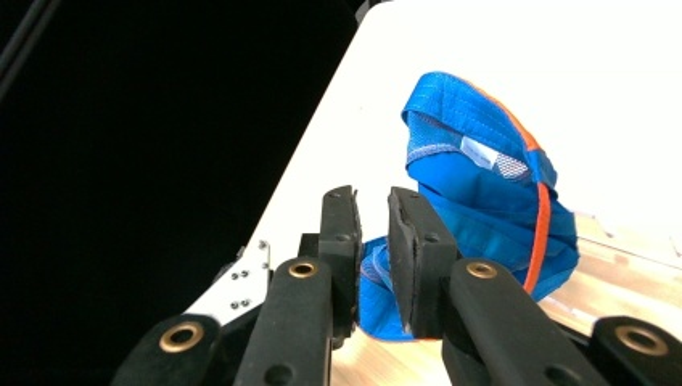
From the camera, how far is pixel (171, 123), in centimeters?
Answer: 102.3 cm.
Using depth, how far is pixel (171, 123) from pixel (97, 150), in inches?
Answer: 8.0 in.
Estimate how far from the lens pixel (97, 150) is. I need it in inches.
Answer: 36.8 in.
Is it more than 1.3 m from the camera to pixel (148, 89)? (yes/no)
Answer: No.
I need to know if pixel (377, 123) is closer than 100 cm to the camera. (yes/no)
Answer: Yes.
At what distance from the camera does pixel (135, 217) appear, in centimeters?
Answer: 104.9 cm.
